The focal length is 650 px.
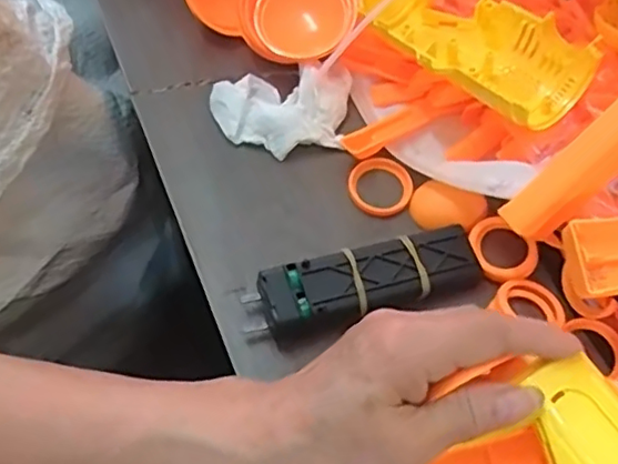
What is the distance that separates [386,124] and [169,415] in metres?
0.206

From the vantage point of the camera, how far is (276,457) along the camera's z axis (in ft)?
0.761

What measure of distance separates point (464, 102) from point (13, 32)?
0.805 feet

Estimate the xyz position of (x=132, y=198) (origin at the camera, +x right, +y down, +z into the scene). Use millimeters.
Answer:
(-116, -22, 428)

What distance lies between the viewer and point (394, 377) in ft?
0.768

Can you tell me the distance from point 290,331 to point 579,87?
0.197 meters

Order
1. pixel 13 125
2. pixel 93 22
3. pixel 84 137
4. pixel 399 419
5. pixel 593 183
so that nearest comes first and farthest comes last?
pixel 399 419 → pixel 593 183 → pixel 13 125 → pixel 84 137 → pixel 93 22

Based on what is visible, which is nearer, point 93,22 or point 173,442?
point 173,442

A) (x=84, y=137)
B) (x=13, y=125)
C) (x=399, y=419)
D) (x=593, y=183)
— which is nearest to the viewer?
(x=399, y=419)

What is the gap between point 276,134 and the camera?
0.362 metres

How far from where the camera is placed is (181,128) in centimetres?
37.8

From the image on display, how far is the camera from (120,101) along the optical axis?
0.416m

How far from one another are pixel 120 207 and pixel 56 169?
5.1cm

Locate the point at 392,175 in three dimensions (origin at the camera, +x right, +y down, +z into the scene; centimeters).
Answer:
(4.7, -3.2, 36.6)

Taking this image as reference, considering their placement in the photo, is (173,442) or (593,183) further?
(593,183)

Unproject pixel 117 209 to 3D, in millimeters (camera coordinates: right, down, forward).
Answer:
(-125, -15, 422)

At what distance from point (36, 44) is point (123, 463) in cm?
21.8

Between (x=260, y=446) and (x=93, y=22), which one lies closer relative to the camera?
(x=260, y=446)

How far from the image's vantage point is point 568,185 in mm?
291

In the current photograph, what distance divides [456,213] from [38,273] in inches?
9.74

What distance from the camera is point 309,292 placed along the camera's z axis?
0.307 meters

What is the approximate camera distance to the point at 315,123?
36.6 centimetres

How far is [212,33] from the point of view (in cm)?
41.0
